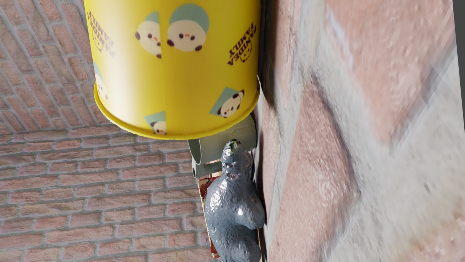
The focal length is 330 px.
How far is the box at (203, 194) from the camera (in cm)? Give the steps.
Edges: (213, 176), (213, 258)
Actual span ≈ 17.8 cm
Span in the image = 258 - 176 = 82 px
Distance = focal length · actual span / span in the image = 330 · 17.8 / 82 = 71.6 cm
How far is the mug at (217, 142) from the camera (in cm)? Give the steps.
Edges: (191, 161), (256, 133)
Actual span ≈ 12.6 cm
Span in the image = √((256 - 191)² + (161 - 133)²) = 71 px
Distance = focal length · actual span / span in the image = 330 · 12.6 / 71 = 58.6 cm
